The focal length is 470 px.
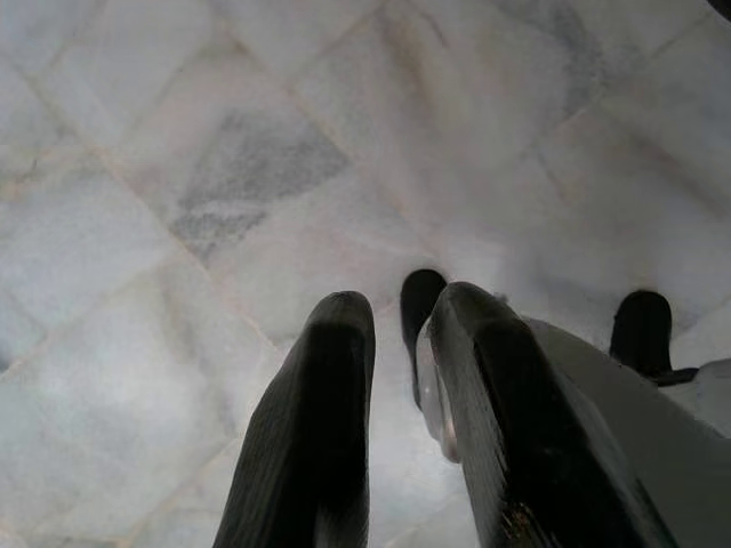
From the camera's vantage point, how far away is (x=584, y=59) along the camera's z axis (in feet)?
2.015

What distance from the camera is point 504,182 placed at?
0.623 meters

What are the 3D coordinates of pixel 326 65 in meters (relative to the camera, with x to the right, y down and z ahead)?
(-0.063, -0.291, 0.628)

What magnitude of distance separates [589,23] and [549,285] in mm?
355

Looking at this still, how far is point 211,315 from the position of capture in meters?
0.645

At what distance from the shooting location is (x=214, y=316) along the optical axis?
25.41 inches

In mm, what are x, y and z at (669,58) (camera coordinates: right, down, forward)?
(394, -292, 610)

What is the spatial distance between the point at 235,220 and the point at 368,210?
184 millimetres

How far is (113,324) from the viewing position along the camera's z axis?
653mm

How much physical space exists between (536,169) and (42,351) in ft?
2.429

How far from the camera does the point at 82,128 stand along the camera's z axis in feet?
2.129

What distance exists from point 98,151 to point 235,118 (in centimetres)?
20.3

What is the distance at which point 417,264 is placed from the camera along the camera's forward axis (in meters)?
0.631

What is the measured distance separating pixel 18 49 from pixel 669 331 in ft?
3.238

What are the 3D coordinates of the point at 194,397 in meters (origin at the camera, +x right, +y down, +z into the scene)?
(-0.251, 0.169, 0.652)

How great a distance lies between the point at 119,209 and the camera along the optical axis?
647mm

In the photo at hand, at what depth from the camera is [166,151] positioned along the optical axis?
0.642m

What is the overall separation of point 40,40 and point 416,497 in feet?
2.743
